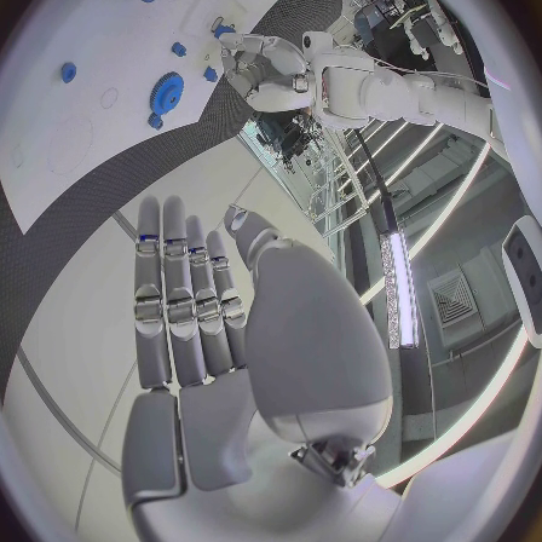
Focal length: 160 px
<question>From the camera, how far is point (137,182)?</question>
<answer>28.8 cm</answer>
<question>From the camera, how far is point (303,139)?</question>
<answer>182.5 cm</answer>
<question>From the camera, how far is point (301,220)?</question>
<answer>145.0 cm</answer>
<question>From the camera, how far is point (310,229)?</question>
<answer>147.7 cm</answer>
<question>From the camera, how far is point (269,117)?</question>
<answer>159.6 cm</answer>
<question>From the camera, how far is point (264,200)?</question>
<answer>139.2 cm</answer>
